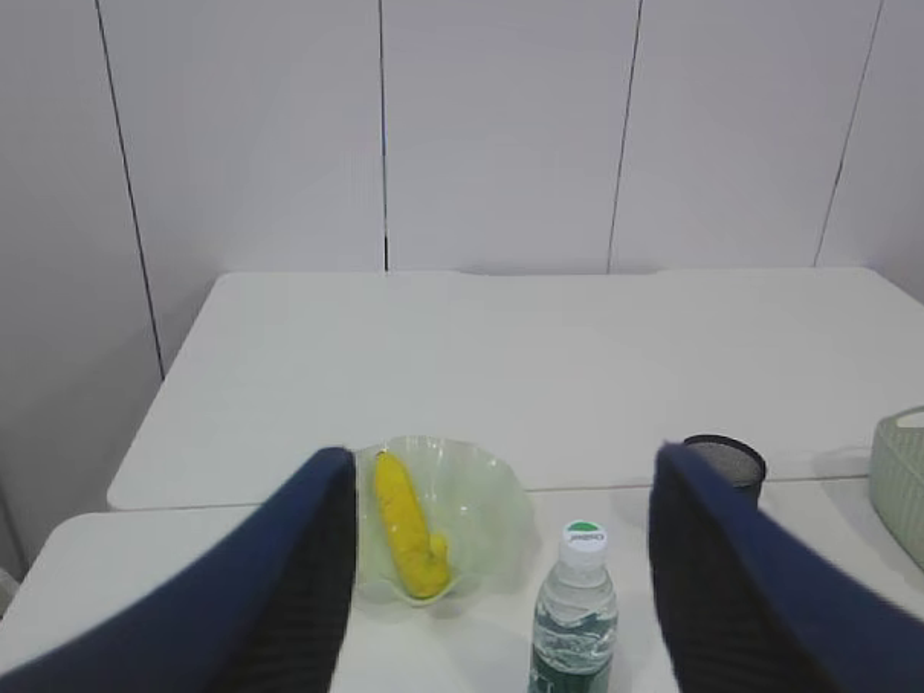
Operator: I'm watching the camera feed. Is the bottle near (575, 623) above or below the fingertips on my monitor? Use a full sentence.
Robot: In the image, the bottle near (575, 623) is below the fingertips.
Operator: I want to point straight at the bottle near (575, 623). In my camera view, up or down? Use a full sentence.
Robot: Seen from the hand camera, aiming at the bottle near (575, 623) calls for a shift down.
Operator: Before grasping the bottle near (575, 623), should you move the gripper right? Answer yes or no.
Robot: Yes
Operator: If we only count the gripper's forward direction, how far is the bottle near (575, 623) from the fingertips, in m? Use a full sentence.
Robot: Looking down the gripper's axis, the fingertips are behind the bottle near (575, 623) by 0.303 m.
